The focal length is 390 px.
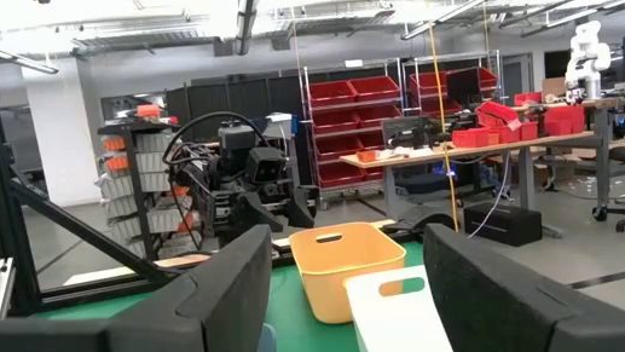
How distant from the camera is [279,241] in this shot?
2.550 feet

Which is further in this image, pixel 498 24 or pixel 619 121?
pixel 498 24

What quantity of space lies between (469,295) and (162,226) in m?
2.802

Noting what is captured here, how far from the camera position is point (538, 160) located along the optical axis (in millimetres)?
3635

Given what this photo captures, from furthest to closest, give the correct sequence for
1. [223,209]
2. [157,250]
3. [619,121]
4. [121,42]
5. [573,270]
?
[121,42]
[619,121]
[157,250]
[573,270]
[223,209]

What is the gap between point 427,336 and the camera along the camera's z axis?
41.4cm

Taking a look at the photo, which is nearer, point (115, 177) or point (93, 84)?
point (115, 177)

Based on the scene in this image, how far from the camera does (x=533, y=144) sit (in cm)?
255.8

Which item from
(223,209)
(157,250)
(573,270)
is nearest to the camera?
(223,209)

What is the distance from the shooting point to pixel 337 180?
12.002 feet

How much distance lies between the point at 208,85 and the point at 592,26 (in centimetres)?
348.3

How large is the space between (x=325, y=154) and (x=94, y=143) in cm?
322.1

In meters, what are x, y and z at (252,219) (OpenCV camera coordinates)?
(-0.087, 0.062, 0.563)

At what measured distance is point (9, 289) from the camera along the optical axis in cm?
60.7

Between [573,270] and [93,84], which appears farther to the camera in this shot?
[93,84]

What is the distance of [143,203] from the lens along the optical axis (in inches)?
98.27

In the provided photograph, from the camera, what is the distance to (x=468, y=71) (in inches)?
138.49

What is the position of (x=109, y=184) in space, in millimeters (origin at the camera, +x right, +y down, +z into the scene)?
(-1271, 53, 2432)

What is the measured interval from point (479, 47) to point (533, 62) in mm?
719

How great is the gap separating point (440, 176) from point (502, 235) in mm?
734

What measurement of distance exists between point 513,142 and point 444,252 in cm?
282.5

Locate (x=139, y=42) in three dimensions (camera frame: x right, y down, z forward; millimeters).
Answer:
(-2126, -1635, 4768)

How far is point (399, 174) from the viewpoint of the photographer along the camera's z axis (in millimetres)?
3328
